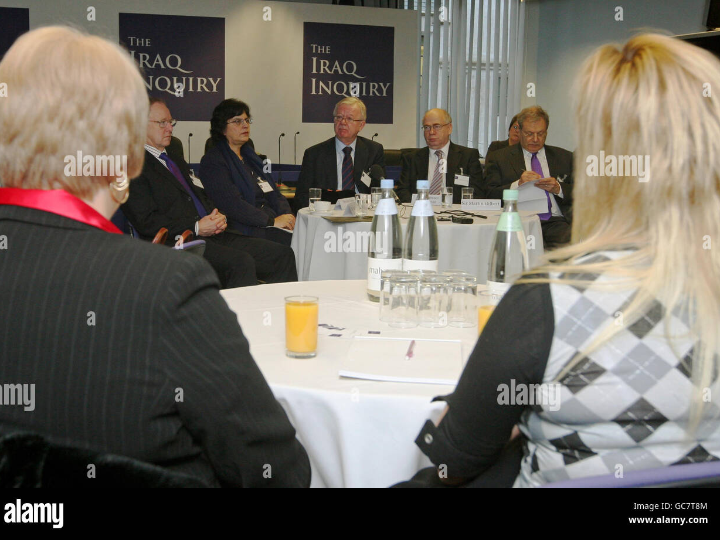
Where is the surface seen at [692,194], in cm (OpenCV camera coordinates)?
(45, -10, 92)

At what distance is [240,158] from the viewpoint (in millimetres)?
4963

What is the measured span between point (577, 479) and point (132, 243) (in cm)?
67

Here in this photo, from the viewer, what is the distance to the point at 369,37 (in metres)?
8.73

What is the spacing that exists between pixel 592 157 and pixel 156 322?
665mm

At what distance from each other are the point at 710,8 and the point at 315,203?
4.95 metres

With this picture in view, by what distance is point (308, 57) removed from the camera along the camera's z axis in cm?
858

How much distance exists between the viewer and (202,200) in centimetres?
452

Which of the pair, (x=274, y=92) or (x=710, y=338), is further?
(x=274, y=92)

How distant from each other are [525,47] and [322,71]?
10.6ft

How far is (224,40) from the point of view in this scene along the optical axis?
8318mm

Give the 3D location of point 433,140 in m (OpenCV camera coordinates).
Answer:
(0.62, -1.09, 5.71)

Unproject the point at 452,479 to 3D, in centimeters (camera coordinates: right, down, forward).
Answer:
(16, 35, 114)

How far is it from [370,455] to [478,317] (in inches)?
17.1

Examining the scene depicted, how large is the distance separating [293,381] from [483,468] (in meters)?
0.42

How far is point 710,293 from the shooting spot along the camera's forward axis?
90cm

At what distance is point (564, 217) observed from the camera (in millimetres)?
5221

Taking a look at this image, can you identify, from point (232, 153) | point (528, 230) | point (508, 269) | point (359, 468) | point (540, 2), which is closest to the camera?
point (359, 468)

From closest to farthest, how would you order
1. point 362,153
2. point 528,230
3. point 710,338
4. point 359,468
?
point 710,338 → point 359,468 → point 528,230 → point 362,153

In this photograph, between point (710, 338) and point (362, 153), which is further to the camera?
point (362, 153)

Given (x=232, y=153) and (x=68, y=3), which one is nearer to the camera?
(x=232, y=153)

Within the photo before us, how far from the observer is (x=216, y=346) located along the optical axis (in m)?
0.95

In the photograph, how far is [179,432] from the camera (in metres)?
0.99
